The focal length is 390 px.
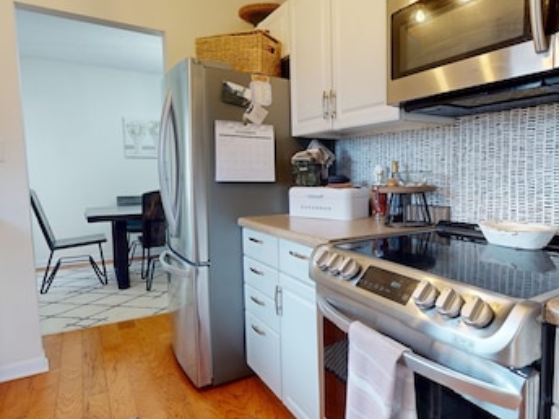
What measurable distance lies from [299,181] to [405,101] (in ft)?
3.03

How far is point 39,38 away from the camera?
14.1 feet

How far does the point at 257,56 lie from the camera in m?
2.16

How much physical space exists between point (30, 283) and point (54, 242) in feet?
4.95

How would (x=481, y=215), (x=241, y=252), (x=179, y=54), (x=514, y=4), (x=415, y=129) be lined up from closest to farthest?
(x=514, y=4)
(x=481, y=215)
(x=415, y=129)
(x=241, y=252)
(x=179, y=54)

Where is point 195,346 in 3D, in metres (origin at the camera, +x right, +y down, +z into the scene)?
(-0.38, 0.69, 2.11)

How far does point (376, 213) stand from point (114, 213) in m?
2.95

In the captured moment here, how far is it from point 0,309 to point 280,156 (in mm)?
1684

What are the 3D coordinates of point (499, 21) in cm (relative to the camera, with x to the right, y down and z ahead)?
(62, -53, 97)

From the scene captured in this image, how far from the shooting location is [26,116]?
5.12 meters

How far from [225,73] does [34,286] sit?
5.21ft

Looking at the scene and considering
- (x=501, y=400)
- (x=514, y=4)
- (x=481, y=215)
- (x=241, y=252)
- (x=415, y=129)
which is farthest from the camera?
(x=241, y=252)

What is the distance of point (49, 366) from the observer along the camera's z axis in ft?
8.42

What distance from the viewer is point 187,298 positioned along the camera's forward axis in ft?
7.18

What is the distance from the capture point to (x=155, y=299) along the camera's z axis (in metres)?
3.75

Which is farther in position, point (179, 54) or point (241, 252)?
point (179, 54)

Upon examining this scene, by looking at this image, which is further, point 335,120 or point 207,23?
point 207,23

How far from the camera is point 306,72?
80.6 inches

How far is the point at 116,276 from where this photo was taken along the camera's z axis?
4371mm

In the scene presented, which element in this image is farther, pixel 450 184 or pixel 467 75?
pixel 450 184

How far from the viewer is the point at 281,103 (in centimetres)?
220

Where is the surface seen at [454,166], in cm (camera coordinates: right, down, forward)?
(76, -19, 154)

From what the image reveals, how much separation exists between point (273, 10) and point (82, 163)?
367 cm
